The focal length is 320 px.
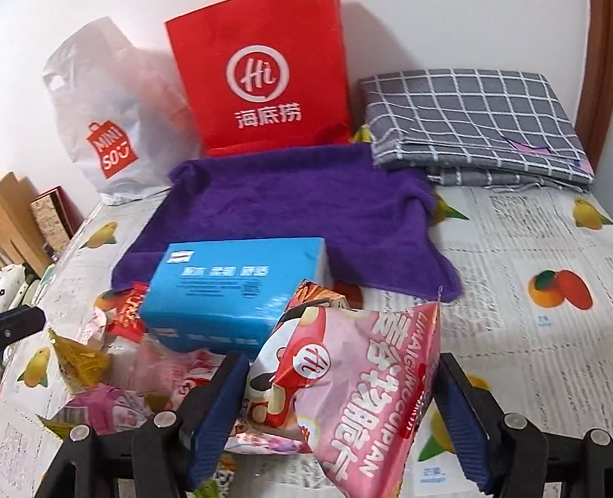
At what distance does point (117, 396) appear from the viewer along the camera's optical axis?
0.185 metres

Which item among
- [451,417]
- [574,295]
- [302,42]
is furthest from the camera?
[302,42]

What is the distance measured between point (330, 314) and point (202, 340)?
182mm

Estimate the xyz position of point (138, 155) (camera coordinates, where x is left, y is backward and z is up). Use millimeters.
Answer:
(270, -438, 153)

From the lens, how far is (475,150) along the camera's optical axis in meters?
0.340

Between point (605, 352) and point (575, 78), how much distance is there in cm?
52.2

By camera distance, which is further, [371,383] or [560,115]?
[560,115]

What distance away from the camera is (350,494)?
0.069 metres

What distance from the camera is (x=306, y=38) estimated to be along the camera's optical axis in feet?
1.097

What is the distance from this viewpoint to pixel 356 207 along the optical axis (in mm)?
367

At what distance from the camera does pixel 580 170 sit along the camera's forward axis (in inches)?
12.40

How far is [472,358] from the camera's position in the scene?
21.5 centimetres

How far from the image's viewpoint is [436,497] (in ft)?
0.479

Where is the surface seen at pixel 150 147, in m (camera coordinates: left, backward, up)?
(0.248, -0.437, 0.162)

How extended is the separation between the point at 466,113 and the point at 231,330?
1.443 ft

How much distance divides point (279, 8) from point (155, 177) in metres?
0.323

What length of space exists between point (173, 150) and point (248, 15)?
24.1 centimetres

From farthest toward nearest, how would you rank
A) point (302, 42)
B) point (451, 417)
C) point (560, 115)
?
1. point (560, 115)
2. point (302, 42)
3. point (451, 417)

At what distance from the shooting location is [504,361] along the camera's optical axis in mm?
205

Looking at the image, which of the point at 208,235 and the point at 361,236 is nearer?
the point at 361,236

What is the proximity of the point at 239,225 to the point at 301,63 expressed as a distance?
0.224 m

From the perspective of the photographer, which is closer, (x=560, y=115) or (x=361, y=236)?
(x=361, y=236)

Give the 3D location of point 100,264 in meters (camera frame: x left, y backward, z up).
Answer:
(0.307, -0.395, -0.016)
